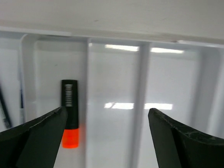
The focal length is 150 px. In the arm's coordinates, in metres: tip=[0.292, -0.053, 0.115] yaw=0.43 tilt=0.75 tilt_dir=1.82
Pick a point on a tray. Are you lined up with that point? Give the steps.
Tray: pixel (142, 77)
Going straight down, the gripper lands at: (99, 95)
Error right in the image ≈ 0.068 m
Error up in the image ≈ 0.029 m
Image right, in the arm's axes = (cos(yaw), sin(yaw)) = (cos(0.43), sin(0.43)) = (0.909, 0.417)
Image up, in the arm's axes = (-sin(yaw), cos(yaw)) = (-0.417, 0.909)
Move = error right × image right + error up × image up = 0.068 × (0.909, 0.417) + 0.029 × (-0.417, 0.909) = (0.050, 0.055) m
Target = tip + move = (0.292, -0.053) + (0.050, 0.055) = (0.342, 0.002) m
Length of the move = √(0.050² + 0.055²) = 0.074 m
Lined up (within 0.02 m)? 0.074 ≥ 0.02, so no
